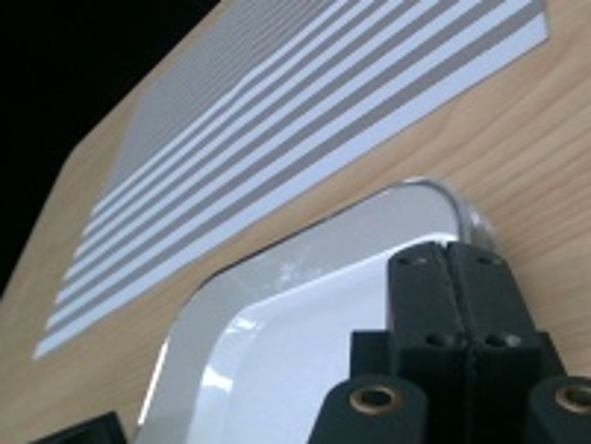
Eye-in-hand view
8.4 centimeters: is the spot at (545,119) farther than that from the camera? Yes.
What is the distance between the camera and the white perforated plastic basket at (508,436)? I'd need a view that shows the white perforated plastic basket, and this one doesn't.
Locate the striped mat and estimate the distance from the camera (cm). (313,69), 36.9 centimeters
